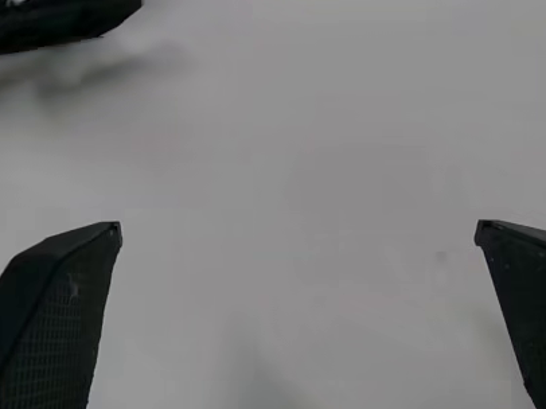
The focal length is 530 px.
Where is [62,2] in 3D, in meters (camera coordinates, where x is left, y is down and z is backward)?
(0.105, -0.101, -0.254)

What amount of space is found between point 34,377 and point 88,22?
0.793 ft

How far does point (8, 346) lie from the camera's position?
59mm

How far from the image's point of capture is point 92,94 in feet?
0.89

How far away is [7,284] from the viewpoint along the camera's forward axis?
2.72 inches

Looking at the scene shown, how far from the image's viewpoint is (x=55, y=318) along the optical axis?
7.0cm

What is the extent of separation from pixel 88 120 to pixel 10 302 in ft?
0.69

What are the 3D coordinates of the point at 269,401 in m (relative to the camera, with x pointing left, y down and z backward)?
(0.001, 0.059, -0.161)

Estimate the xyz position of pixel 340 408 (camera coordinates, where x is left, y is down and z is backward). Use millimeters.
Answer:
(-19, 59, -156)

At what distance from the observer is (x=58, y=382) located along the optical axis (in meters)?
0.07

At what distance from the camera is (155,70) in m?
0.28

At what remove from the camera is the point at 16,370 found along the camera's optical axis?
0.06 metres

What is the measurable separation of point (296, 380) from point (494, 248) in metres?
0.09

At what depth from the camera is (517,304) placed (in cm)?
9.2

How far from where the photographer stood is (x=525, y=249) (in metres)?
0.09
